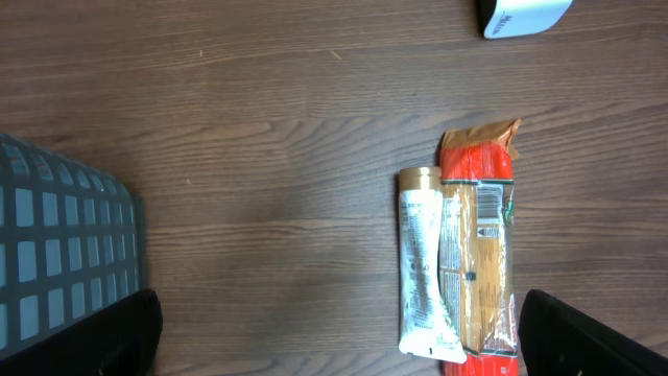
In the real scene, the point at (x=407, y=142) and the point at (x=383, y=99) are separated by 2.4 inches, point to point.
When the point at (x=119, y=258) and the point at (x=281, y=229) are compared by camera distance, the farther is the point at (x=281, y=229).
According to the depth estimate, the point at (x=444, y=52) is 17.0 inches from the camera.
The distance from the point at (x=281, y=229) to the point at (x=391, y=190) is 5.6 inches.
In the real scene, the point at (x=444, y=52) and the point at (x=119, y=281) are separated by 17.8 inches, point to point.
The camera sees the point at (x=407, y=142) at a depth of 16.6 inches.
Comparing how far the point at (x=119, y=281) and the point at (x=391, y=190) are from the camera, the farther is the point at (x=391, y=190).
